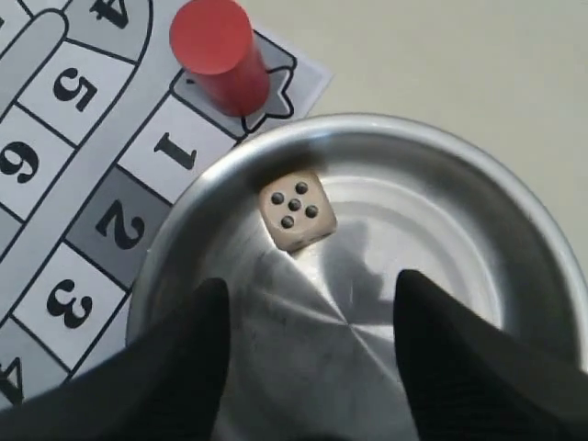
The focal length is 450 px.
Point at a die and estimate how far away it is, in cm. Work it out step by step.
Position in the image: (295, 206)
Edge pixels: (265, 224), (326, 197)
Span in pixels = sqrt((326 - 265)^2 + (224 - 197)^2) = 67 px
Real span ≈ 2.9 cm
Distance from the camera = focal length * real span / span in pixels = 450 * 2.9 / 67 = 19.5 cm
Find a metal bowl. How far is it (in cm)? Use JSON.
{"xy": [421, 201], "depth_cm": 22.1}
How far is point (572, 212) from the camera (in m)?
0.220
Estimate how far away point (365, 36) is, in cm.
23.7
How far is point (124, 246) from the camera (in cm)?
22.9
